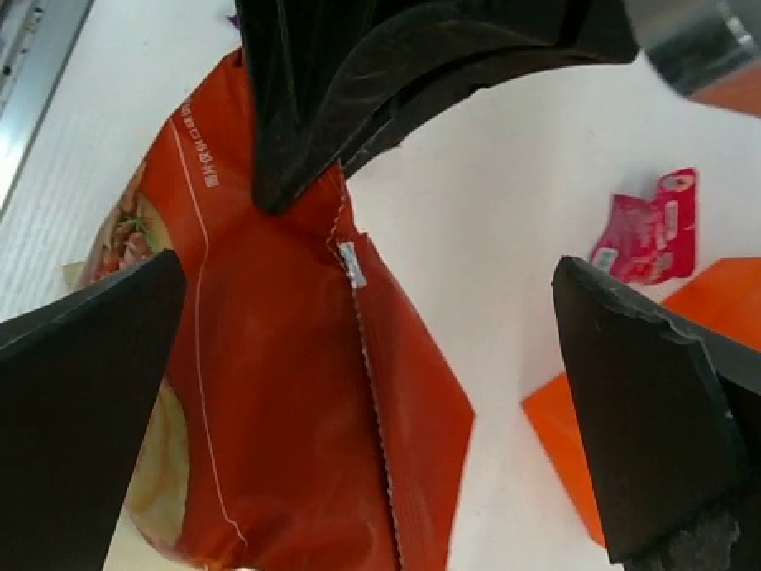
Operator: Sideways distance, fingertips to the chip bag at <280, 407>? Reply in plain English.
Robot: Approximately 2.4 centimeters to the left.
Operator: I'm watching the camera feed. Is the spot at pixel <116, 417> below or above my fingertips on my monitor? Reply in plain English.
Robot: The spot at pixel <116, 417> appears below the fingertips in the picture.
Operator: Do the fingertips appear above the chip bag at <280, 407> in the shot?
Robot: Yes.
